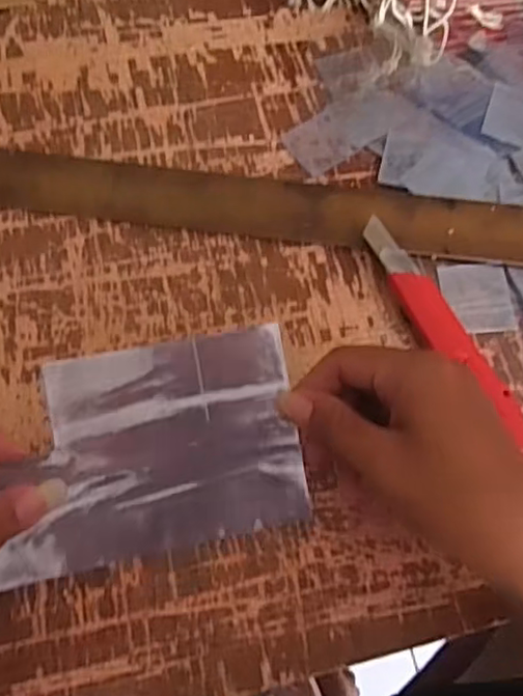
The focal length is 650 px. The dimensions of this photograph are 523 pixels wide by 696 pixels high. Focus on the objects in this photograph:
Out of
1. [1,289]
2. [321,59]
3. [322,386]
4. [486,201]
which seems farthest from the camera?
[321,59]

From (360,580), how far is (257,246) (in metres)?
0.216

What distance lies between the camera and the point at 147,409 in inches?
14.26

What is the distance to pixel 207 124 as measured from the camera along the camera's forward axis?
0.479 metres

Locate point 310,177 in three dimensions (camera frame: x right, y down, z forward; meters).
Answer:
(0.036, -0.125, 0.468)

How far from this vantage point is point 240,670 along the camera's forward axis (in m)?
0.349

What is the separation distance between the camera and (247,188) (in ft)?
1.485

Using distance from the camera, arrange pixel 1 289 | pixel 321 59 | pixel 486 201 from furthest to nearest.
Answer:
1. pixel 321 59
2. pixel 486 201
3. pixel 1 289

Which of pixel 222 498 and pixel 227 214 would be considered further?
pixel 227 214

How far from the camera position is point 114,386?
1.160 feet

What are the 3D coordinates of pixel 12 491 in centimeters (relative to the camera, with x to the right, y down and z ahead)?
(-12.1, 6.9, 32.4)

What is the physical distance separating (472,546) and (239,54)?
0.406 metres

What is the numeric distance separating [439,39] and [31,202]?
34.0 centimetres

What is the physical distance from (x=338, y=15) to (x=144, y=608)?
47.9 cm

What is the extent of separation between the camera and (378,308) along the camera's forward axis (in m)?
0.430

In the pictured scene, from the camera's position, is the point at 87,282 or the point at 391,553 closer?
the point at 391,553

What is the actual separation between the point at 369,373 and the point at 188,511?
0.420 ft

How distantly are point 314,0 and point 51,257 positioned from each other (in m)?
0.324

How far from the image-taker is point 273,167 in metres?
0.468

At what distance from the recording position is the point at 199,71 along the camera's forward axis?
1.639 feet

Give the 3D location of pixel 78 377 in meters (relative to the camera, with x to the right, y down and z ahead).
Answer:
(-0.096, 0.015, 0.344)

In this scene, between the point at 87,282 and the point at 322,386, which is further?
the point at 87,282

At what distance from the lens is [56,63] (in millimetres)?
490
